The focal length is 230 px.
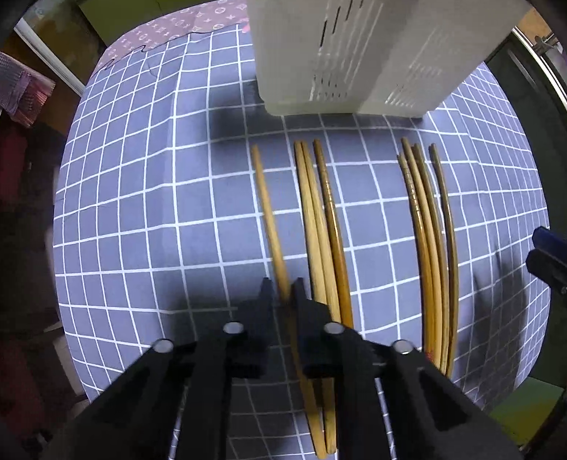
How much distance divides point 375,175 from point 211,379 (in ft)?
0.474

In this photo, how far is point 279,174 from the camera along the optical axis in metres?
0.138

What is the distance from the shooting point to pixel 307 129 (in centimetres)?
14.3

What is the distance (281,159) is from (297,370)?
0.136 meters

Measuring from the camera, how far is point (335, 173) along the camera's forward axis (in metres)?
0.139

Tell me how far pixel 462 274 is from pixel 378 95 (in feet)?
0.480

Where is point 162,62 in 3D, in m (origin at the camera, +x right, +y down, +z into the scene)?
(-0.121, -0.168, 0.153)

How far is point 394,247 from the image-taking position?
0.439ft

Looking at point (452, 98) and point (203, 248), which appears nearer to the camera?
point (203, 248)

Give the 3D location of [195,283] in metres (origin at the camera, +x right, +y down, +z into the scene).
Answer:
(-0.054, 0.033, 0.129)

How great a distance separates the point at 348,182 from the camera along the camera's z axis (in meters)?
0.138

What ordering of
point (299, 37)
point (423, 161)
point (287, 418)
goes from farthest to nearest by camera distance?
point (423, 161)
point (287, 418)
point (299, 37)

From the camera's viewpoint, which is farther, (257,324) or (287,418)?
(287,418)

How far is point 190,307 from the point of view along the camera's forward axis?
127mm

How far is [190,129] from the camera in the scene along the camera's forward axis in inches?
5.59

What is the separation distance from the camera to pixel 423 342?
0.126 m

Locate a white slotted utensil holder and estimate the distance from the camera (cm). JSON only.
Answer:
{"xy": [358, 45], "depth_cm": 7.6}

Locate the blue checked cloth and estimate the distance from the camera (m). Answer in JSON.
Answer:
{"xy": [138, 217], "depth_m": 0.134}
